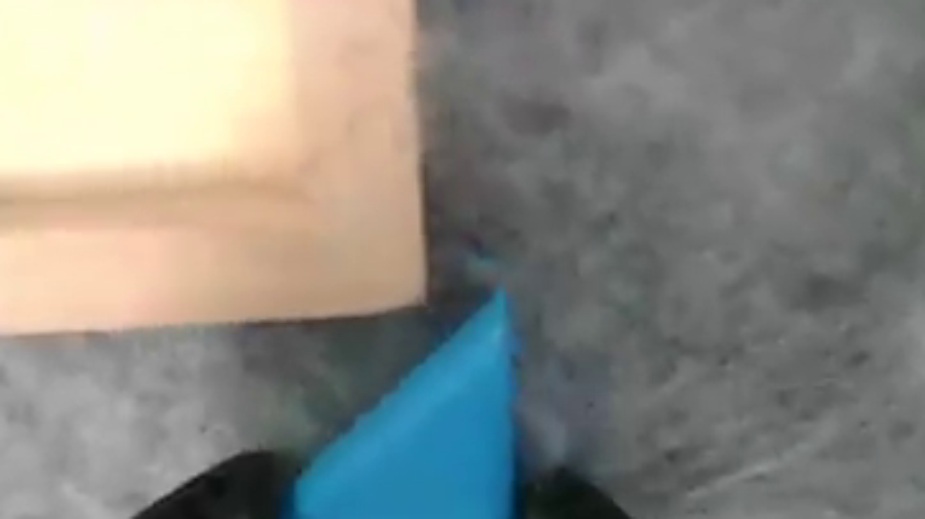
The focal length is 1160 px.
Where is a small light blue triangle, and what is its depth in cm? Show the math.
Pixel: (422, 471)
Opposite edges: (284, 501), (514, 501)
Size in the image = 514 - 284 = 230 px
Physical size: about 2.4 cm
Depth = focal length * physical size / size in the image = 1160 * 2.4 / 230 = 12.1 cm
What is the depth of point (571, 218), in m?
0.109
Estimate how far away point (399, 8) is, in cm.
10.3
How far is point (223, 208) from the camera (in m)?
0.117
